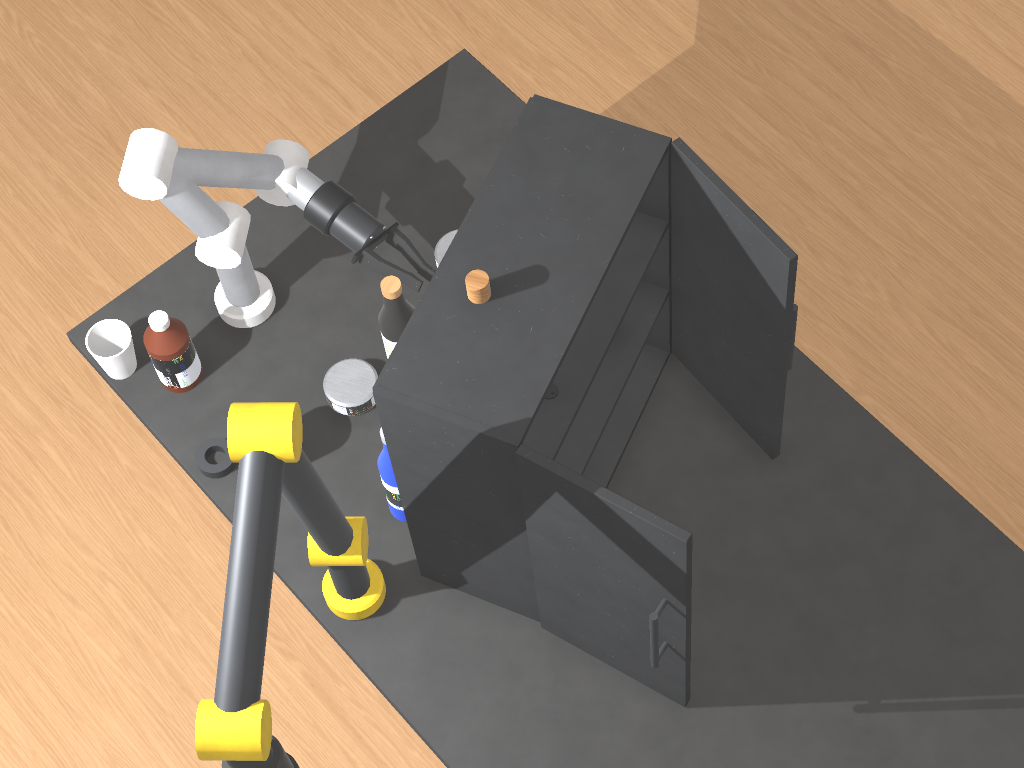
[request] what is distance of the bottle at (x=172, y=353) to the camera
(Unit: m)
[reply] 3.09
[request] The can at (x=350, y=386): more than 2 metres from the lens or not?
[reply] yes
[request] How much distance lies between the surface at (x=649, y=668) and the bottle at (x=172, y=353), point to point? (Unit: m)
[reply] 0.86
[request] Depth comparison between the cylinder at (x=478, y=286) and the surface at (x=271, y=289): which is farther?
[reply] surface at (x=271, y=289)
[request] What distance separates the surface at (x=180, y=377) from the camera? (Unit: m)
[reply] 3.15
